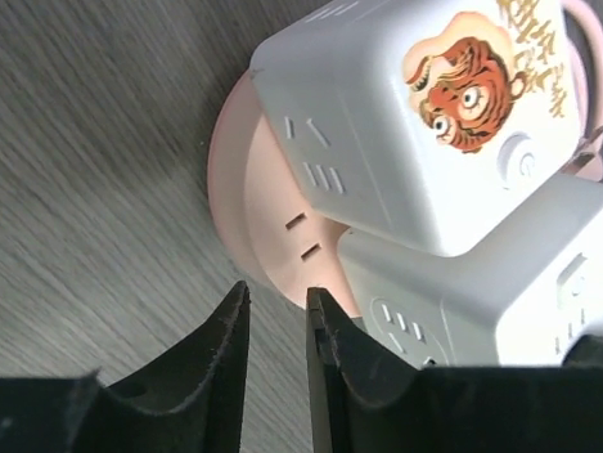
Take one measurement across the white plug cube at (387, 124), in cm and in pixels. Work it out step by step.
Actual span ≈ 7.5 cm
Edges: (287, 155), (570, 70)
Span in pixels = √((570 − 287)² + (155 − 70)²) = 295 px
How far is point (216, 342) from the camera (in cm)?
10.0
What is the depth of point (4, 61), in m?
0.14
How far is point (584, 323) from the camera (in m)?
0.14
